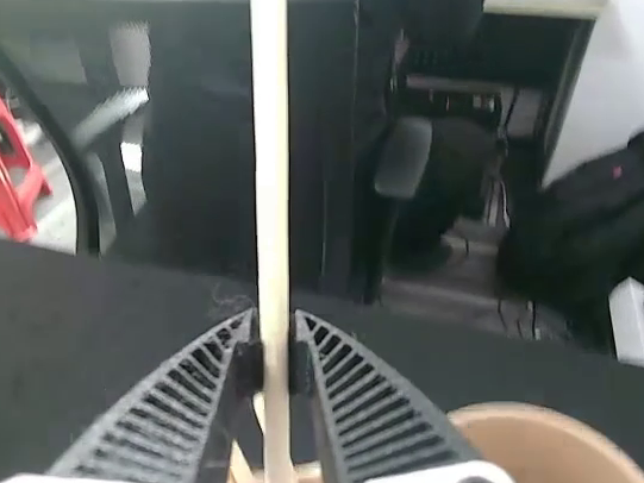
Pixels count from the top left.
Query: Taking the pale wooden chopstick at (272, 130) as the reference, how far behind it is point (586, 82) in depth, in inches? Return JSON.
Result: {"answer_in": 50.7}
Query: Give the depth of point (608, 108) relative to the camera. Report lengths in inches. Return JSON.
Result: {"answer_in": 55.5}
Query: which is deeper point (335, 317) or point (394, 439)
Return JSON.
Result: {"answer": "point (335, 317)"}
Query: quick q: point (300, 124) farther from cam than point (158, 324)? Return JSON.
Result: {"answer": true}
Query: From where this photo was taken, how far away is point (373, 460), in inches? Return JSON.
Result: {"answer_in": 3.4}
